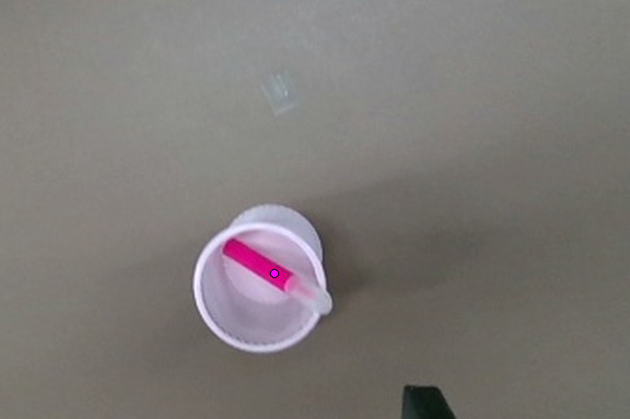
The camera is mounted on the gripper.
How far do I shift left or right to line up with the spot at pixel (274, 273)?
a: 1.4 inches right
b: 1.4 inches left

a

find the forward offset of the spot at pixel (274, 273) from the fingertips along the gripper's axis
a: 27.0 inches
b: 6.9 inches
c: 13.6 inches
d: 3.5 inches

c

